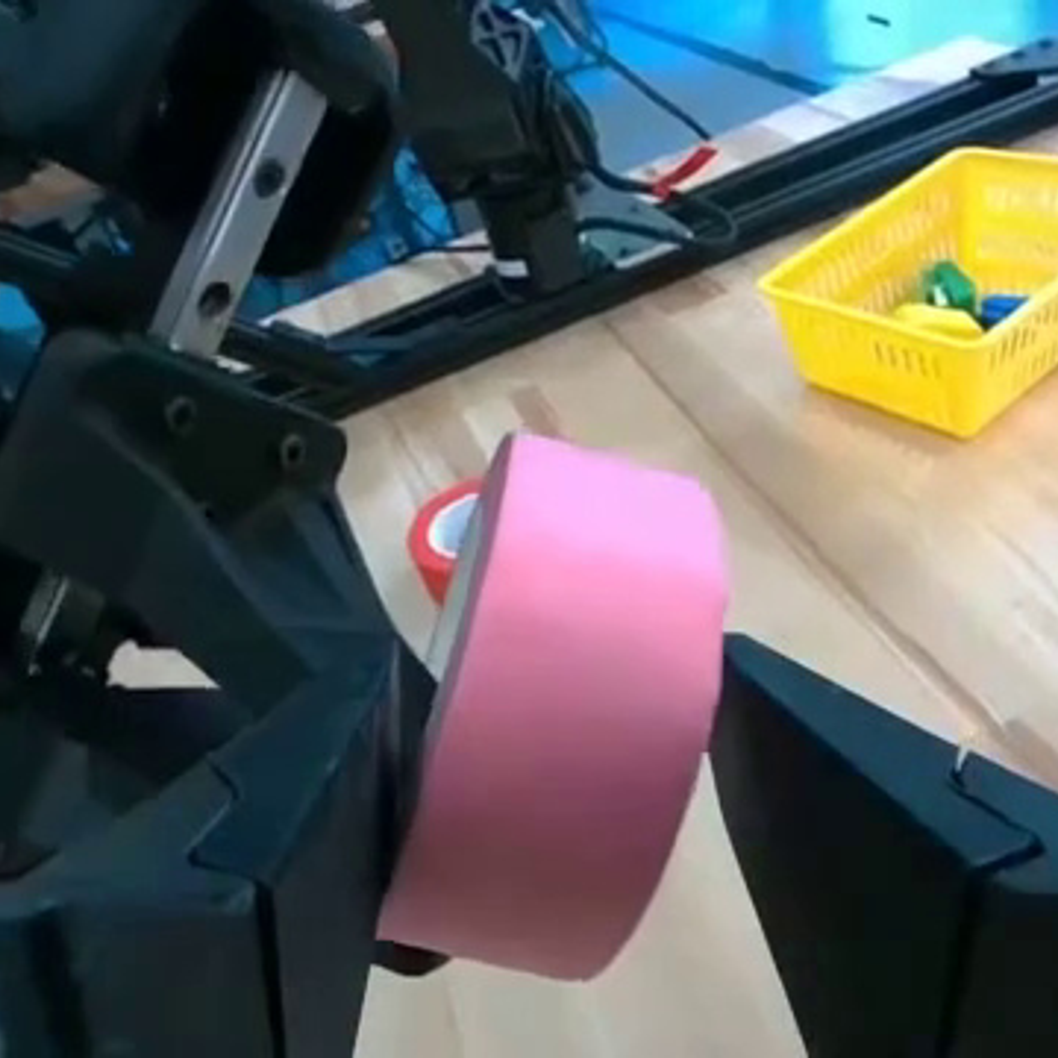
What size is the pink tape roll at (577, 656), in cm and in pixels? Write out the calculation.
Real size ≈ 5.5 cm
Opposite edges: (507, 965), (623, 464)
Apparent size = √((623 - 507)² + (965 - 464)²) = 514 px
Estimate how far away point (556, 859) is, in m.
0.093
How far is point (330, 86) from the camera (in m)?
0.141
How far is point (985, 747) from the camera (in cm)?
29.4
